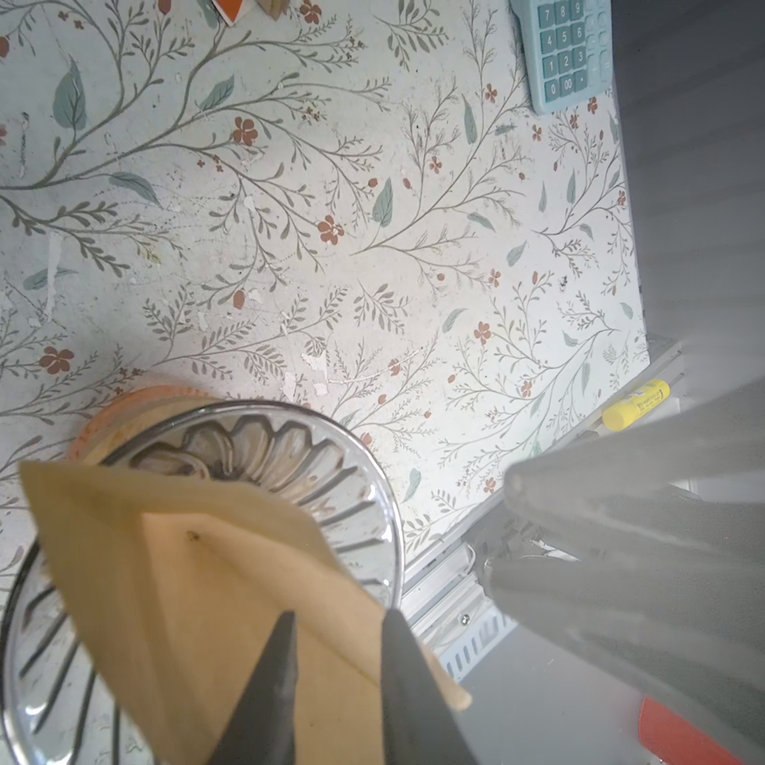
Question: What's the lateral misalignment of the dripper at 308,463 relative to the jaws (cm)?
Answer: Left 0.8 centimetres

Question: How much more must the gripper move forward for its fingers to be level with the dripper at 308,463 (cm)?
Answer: About 4.9 centimetres

